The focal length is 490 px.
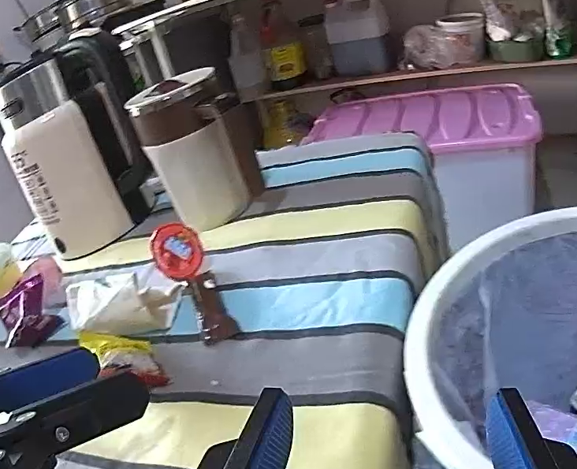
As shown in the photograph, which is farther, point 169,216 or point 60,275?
point 169,216

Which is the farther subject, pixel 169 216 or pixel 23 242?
pixel 23 242

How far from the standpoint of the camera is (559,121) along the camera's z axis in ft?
4.06

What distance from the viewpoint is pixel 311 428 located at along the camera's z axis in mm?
231

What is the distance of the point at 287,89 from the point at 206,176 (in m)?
0.99

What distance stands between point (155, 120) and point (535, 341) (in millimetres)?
358

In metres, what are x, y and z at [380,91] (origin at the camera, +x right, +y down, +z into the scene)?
(0.246, -0.406, 1.314)

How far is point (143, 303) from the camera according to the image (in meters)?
0.33

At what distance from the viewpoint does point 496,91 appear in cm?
110.5

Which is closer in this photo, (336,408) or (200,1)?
(336,408)

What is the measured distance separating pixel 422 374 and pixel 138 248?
34.1 cm

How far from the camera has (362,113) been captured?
1.19 meters

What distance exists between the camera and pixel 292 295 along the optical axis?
0.33 metres

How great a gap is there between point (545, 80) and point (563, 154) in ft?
0.89

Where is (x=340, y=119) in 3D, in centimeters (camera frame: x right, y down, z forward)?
(12.5, -29.1, 119.8)

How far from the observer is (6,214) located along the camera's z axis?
1.44 meters

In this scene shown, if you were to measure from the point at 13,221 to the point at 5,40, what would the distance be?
62.8cm

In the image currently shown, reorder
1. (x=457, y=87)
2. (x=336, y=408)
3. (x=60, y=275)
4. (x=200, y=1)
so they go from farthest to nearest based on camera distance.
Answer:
(x=457, y=87)
(x=200, y=1)
(x=60, y=275)
(x=336, y=408)

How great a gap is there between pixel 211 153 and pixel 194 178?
0.03 m

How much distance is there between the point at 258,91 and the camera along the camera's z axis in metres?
1.38

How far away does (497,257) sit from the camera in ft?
1.00

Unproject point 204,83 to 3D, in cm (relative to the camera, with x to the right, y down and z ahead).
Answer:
(-7.6, -13.0, 40.5)

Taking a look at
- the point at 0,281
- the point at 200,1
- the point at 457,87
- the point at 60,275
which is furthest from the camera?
the point at 457,87
